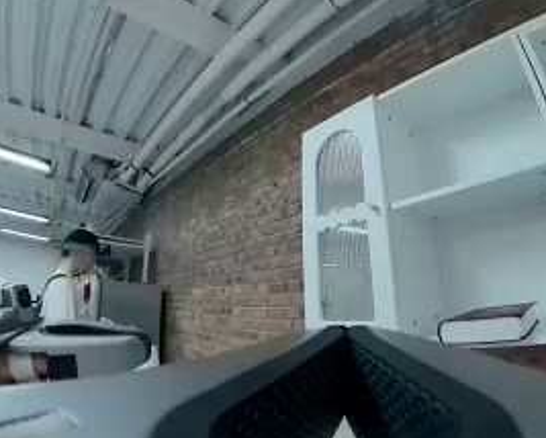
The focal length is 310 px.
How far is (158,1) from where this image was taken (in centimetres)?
141.5

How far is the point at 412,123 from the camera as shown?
83.3 cm

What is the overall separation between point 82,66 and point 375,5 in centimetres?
210.4

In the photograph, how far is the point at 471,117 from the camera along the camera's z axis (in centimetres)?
73.1

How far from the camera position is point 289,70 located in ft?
4.855

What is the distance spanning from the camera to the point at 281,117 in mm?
1705

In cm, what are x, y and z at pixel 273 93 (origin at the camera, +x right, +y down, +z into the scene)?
(-2.1, -73.0, 173.7)

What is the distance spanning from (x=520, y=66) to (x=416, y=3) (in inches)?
29.12

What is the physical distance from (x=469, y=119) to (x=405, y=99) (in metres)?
0.213

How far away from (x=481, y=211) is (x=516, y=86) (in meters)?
0.359

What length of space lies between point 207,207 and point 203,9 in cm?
131.3

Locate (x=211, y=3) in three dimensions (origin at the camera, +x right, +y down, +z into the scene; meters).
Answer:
(-0.398, -1.170, 1.513)

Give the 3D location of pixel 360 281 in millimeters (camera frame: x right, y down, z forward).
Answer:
(205, 153, 717)

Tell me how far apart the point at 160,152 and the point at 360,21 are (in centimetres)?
208.1

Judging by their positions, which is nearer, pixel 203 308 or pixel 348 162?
pixel 348 162

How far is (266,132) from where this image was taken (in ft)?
5.939

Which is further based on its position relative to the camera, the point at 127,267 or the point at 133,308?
the point at 127,267

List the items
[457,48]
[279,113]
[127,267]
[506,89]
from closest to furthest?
[506,89], [457,48], [279,113], [127,267]

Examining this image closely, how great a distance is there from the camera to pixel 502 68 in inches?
21.75

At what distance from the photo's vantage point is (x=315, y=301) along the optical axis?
0.823m

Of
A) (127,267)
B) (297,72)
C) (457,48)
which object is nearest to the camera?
(457,48)

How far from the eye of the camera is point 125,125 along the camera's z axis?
2.904 metres

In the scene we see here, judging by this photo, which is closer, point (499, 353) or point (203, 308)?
point (499, 353)
